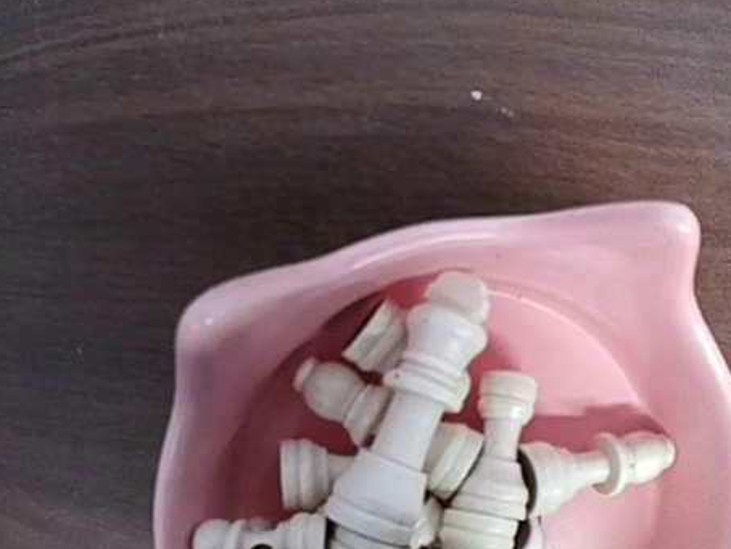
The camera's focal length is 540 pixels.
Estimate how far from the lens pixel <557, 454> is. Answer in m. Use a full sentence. Looking through the camera, pixel <557, 454> is about 0.108 meters away.
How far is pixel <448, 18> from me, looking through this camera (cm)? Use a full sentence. Pixel <448, 18> appears at a camera distance of 14.4 centimeters.
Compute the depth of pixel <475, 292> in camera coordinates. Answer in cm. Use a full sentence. Pixel <475, 292> sits 10.6 centimeters from the camera.
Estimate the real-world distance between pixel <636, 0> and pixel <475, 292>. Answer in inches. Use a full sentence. The distance from pixel <636, 0> to pixel <475, 292> is 4.7 inches.
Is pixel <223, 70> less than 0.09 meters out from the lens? Nope
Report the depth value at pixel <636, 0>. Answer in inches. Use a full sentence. Pixel <636, 0> sits 5.7 inches from the camera.
